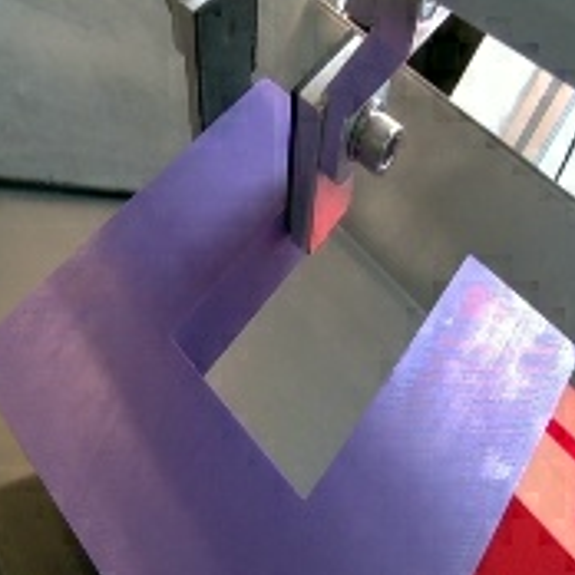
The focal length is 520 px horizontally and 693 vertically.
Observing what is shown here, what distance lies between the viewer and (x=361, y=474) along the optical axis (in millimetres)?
149

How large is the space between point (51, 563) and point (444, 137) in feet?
1.64

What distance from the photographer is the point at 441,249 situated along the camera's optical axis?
0.54 m

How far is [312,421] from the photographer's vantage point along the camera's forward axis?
0.29m

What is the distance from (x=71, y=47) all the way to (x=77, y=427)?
231 mm

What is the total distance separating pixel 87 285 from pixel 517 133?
0.53 m

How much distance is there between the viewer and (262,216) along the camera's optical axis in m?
0.18

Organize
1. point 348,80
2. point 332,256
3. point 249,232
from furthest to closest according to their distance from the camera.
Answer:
1. point 332,256
2. point 249,232
3. point 348,80

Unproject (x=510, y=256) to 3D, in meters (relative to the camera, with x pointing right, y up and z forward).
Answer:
(0.214, 0.023, 0.517)

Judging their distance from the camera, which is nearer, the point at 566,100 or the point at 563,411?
the point at 563,411

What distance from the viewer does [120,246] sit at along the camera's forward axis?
0.570ft

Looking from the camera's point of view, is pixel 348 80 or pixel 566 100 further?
pixel 566 100

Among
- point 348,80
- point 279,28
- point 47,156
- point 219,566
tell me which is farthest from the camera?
point 279,28

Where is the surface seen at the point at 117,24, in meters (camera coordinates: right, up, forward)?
(-0.118, 0.137, 0.346)

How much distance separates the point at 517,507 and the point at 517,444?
0.283 feet

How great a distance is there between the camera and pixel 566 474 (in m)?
0.28

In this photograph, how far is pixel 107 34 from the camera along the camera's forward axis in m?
0.34

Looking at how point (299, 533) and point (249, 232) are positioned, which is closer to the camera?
point (299, 533)

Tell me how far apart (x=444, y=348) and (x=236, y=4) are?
11.9 cm

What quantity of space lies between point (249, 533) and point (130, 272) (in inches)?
2.95

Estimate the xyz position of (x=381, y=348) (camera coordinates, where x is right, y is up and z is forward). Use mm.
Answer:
(73, -36, 416)

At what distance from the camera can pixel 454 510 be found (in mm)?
146

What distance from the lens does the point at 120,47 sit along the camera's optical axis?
34.6cm
